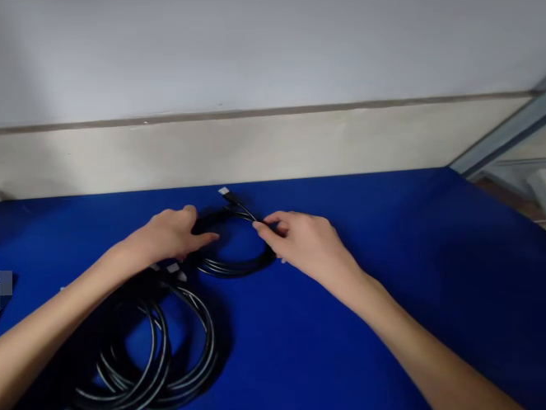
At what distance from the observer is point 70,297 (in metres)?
0.20

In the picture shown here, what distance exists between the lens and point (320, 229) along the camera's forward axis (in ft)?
1.19

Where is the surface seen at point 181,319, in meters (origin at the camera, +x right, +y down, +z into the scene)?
(-0.109, 0.182, 0.322)

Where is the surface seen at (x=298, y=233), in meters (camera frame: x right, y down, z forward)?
(0.027, 0.046, 0.362)

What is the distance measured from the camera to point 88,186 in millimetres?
377

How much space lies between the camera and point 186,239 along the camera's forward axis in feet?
0.99

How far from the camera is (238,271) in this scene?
0.39 m

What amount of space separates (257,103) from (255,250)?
11.31 inches

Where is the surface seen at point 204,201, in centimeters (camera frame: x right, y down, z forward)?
(-11.0, -0.4, 42.8)

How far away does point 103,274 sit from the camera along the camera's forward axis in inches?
8.46

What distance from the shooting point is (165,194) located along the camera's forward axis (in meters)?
0.42

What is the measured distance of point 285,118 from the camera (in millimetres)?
390

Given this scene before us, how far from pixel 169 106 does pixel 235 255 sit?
303 mm

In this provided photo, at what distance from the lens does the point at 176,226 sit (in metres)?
0.29
